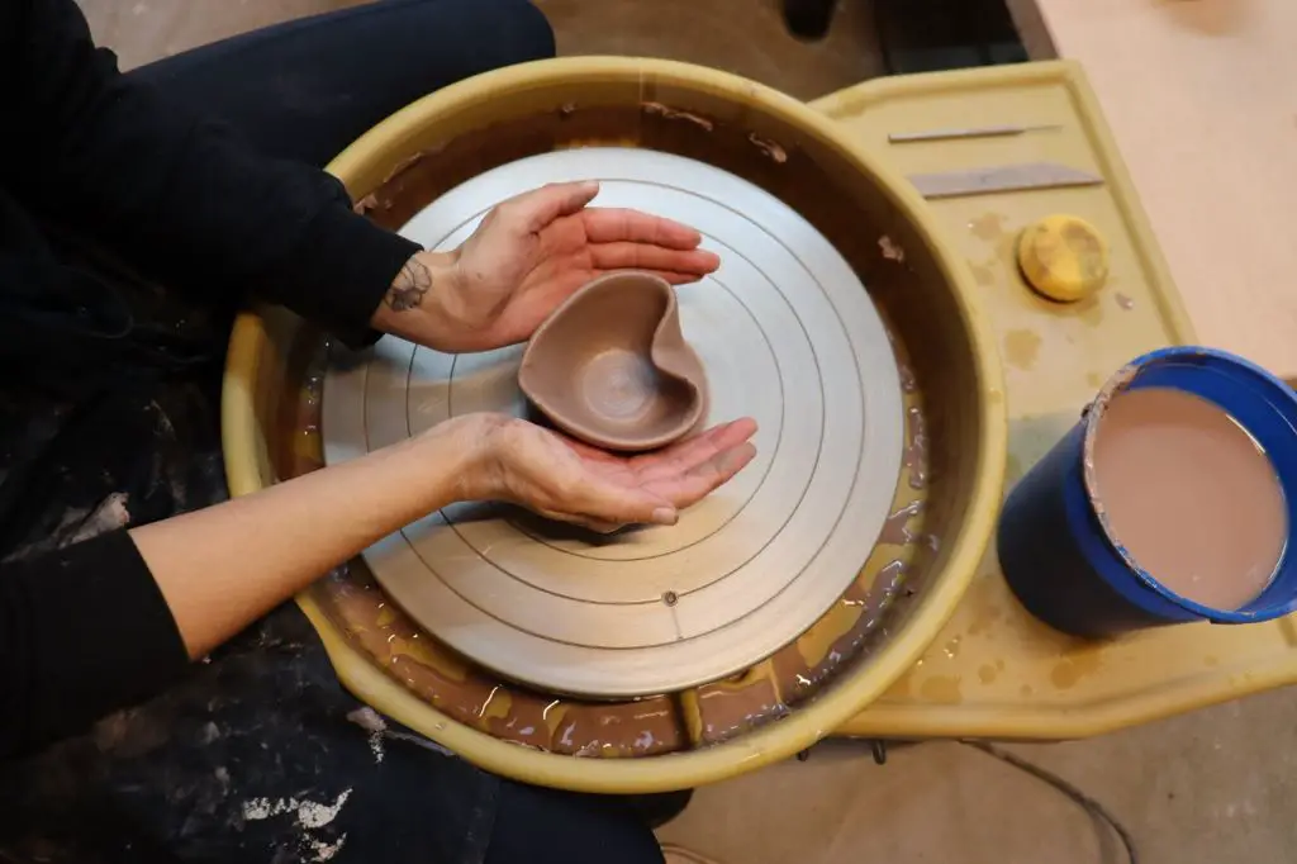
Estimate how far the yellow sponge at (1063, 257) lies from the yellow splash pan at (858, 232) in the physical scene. ~131 mm.
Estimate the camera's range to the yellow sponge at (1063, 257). ~764 mm.
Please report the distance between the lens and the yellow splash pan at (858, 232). ~803 mm.
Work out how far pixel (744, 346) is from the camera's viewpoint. ~752 mm.
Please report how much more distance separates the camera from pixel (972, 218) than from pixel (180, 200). ~138 mm.
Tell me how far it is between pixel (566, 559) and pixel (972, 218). ~350 mm.
